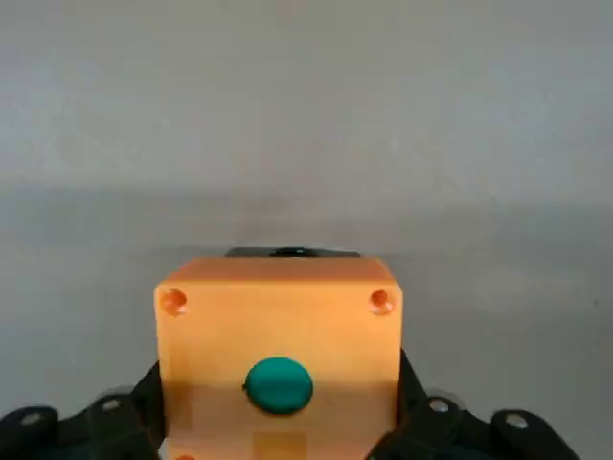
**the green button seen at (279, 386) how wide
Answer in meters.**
Looks like 0.022m.

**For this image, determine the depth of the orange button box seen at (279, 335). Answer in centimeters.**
I'd say 11.6cm.

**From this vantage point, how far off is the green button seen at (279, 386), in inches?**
I'd estimate 4.7in.

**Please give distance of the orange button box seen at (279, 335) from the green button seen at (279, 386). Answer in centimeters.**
The distance is about 1.7cm.

